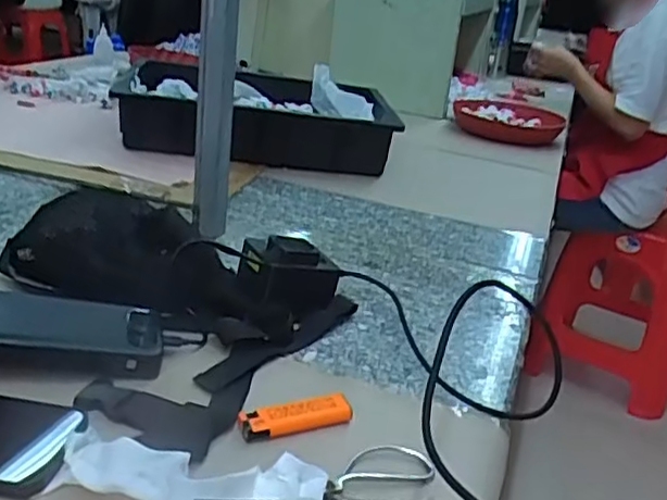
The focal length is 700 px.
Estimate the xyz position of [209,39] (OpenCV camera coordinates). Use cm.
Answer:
(-12.5, -21.1, 70.3)

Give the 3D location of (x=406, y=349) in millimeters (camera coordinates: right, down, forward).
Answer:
(66, 90, 632)

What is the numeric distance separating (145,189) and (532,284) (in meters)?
0.522

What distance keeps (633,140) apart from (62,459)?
167.3 centimetres

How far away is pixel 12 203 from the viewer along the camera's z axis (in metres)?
0.862

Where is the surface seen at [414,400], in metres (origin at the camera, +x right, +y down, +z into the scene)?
(0.065, 0.121, 0.561)

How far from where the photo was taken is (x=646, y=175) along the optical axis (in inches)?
70.79

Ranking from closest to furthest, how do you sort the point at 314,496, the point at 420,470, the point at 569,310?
the point at 314,496
the point at 420,470
the point at 569,310

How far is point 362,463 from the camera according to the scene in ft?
1.554

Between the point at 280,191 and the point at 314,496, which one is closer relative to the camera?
the point at 314,496

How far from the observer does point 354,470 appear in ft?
1.535

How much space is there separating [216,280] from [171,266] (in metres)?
0.042

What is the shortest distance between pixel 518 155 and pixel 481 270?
0.688 meters

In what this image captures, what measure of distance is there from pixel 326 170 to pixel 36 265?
55.1cm

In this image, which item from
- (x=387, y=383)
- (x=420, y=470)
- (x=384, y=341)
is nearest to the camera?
(x=420, y=470)

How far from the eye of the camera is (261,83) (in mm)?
1330

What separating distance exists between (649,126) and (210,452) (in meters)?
1.609

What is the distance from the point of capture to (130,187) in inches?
37.54

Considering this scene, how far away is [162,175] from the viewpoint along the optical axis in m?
1.077

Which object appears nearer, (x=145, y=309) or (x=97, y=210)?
(x=145, y=309)

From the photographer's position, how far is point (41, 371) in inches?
20.50

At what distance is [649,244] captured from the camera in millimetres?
1878

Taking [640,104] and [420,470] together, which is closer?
[420,470]
